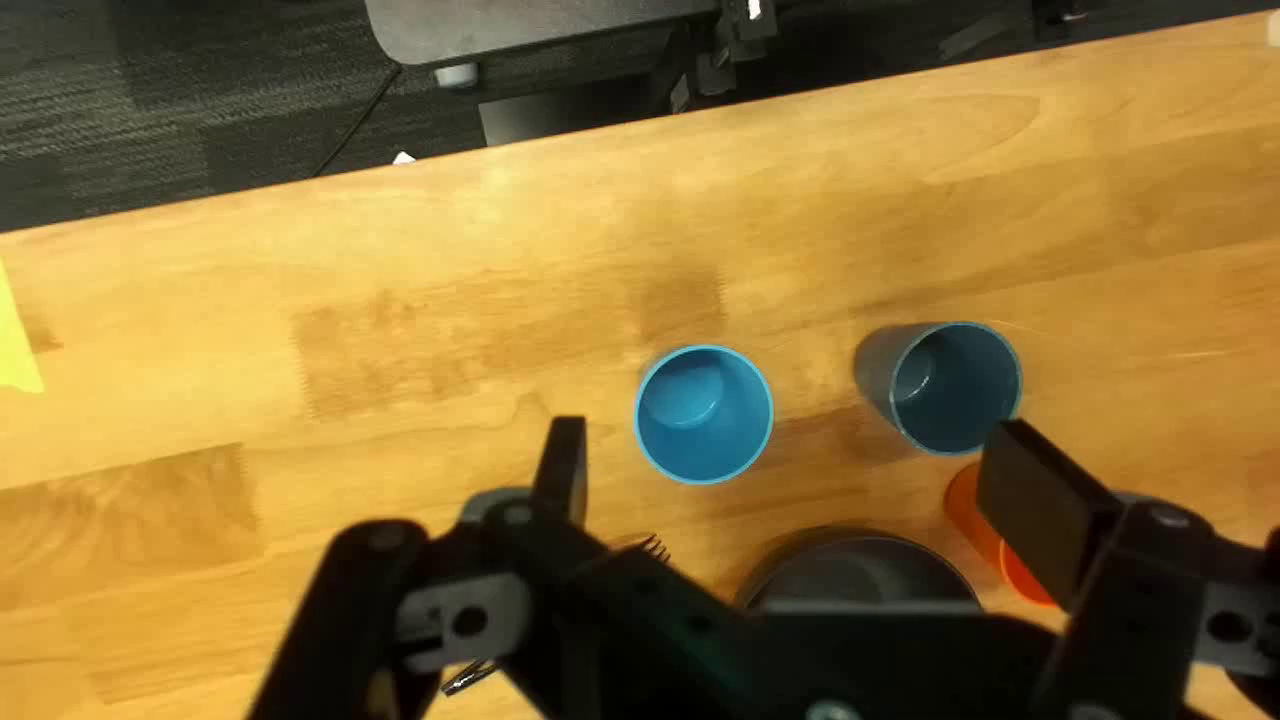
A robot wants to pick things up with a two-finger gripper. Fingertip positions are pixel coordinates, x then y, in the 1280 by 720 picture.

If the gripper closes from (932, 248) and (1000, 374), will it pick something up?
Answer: No

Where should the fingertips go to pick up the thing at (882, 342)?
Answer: [[903, 451], [965, 309]]

